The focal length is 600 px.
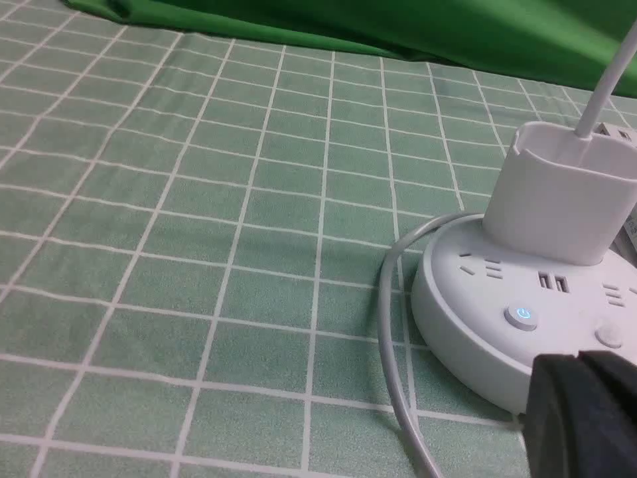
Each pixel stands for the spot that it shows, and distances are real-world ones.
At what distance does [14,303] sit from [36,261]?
1.30 inches

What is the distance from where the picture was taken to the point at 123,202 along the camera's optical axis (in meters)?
0.399

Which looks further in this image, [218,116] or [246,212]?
[218,116]

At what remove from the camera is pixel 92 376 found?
289 mm

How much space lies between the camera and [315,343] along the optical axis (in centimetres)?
31.8

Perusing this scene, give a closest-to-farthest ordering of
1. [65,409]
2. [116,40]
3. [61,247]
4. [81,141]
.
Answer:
[65,409] < [61,247] < [81,141] < [116,40]

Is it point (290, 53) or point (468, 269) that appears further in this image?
point (290, 53)

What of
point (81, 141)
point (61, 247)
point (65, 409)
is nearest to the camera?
point (65, 409)

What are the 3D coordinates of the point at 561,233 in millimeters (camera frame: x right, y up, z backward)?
(132, 3, -322)

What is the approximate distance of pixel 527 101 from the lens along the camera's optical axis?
2.005 feet

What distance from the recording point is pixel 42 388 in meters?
0.280

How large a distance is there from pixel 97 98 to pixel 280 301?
0.905 ft

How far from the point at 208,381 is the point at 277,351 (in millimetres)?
38

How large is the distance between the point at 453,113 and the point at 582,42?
0.186 m

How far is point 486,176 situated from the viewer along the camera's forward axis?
481 mm

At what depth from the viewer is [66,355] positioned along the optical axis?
297 mm

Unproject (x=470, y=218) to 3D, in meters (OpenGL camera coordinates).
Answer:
(0.094, 0.013, -0.366)

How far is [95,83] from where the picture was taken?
0.528 metres

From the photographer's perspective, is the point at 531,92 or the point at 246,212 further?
the point at 531,92

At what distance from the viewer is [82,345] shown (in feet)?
0.993

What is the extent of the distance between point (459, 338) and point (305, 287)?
10.0cm

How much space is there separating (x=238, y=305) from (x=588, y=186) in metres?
0.197

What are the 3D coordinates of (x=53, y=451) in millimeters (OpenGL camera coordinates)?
(-111, -89, -257)
